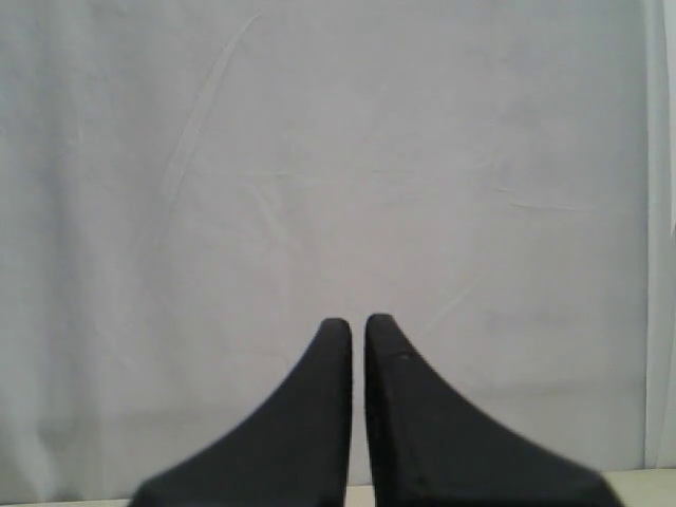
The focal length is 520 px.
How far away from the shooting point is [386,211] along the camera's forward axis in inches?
28.92

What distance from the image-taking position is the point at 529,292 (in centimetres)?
70.8

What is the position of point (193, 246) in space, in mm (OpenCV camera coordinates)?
(-211, 20, 765)

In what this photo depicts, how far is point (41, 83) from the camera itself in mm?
794

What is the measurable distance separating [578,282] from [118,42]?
2.449 feet

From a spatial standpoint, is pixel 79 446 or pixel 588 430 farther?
pixel 79 446

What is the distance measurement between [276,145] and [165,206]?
0.19m

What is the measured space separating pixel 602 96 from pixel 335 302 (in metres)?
0.46

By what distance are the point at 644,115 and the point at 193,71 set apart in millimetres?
632

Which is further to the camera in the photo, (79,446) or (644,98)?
(79,446)

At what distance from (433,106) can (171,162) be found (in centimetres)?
39.0

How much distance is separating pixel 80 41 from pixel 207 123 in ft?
0.77

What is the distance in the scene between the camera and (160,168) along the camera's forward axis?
77.4 cm

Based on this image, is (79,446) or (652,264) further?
(79,446)

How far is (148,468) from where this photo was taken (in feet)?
2.49

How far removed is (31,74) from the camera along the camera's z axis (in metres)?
0.80

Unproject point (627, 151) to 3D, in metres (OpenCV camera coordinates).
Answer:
(0.387, -0.108, 0.700)

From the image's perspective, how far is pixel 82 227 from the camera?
0.78m

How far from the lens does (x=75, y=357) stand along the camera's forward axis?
773 millimetres

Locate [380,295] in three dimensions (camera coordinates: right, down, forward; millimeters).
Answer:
(61, 88, 731)

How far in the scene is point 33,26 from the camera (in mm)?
800
